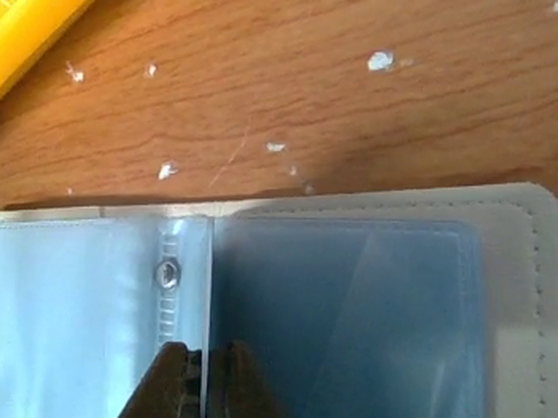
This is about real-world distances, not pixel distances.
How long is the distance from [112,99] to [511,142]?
0.335ft

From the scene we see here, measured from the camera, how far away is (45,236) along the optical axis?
14.6cm

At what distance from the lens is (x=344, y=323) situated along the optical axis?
0.100m

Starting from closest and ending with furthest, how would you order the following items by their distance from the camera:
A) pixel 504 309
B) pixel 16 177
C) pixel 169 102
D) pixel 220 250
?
pixel 504 309
pixel 220 250
pixel 169 102
pixel 16 177

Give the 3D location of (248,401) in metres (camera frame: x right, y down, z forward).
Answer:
(-0.004, 0.022, 0.075)

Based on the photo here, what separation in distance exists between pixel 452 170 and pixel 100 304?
0.080 meters

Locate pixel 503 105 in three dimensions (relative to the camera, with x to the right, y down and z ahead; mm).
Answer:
(35, -17, 103)

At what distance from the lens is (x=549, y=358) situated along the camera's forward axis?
0.091m

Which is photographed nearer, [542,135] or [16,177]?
[542,135]

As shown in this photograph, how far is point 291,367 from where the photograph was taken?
105 millimetres

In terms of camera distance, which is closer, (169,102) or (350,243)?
(350,243)

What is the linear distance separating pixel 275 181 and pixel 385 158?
24mm

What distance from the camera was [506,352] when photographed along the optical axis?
92 mm

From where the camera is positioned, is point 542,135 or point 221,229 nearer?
point 542,135

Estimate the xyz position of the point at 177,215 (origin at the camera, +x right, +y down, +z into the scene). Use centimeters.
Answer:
(-2.3, 0.1, 14.2)

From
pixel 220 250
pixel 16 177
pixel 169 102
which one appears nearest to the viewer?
pixel 220 250

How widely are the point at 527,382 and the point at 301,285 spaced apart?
0.035 meters

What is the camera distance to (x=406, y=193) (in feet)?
0.361

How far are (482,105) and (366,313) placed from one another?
0.128 ft

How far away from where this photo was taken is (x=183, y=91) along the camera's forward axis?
146 mm

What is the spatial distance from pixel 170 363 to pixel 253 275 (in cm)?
3.1

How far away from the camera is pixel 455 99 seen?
0.108m

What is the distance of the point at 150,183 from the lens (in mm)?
149
